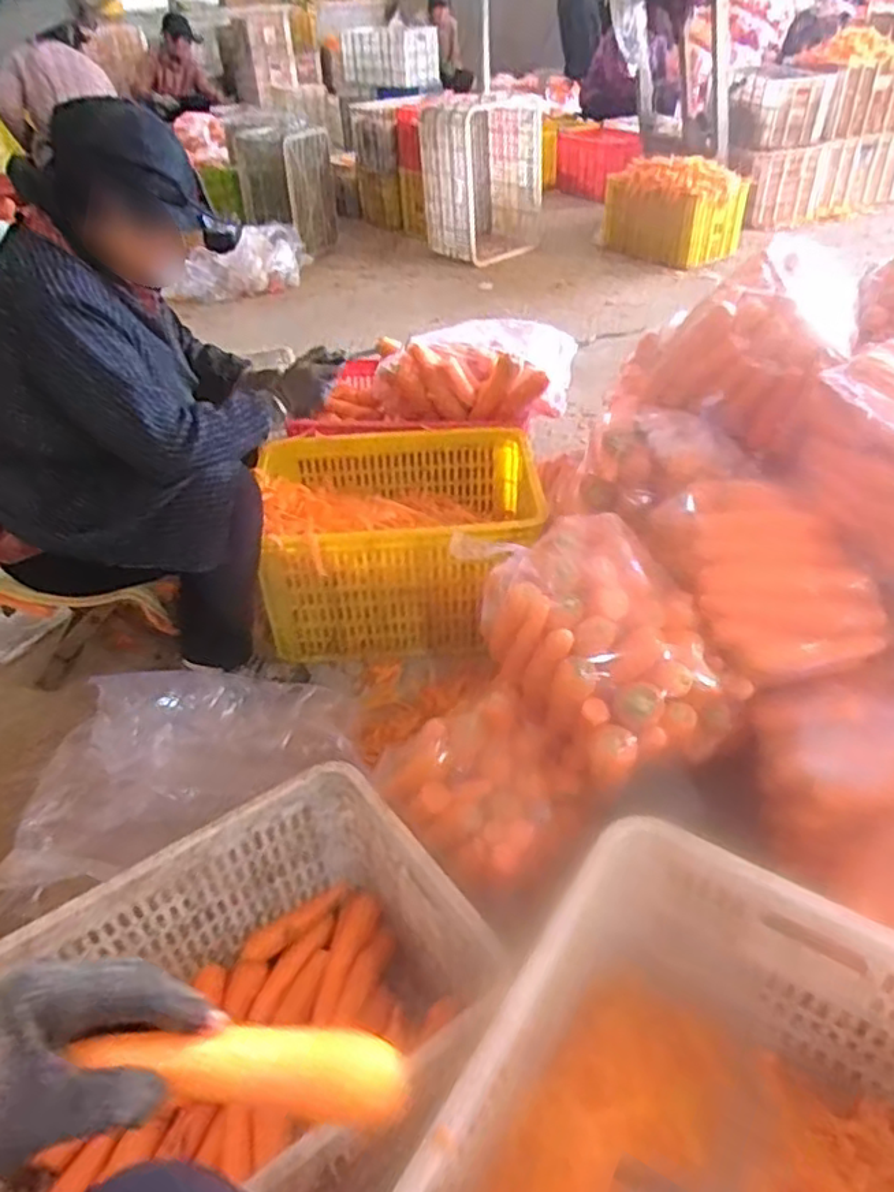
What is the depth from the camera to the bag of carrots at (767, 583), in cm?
100.9
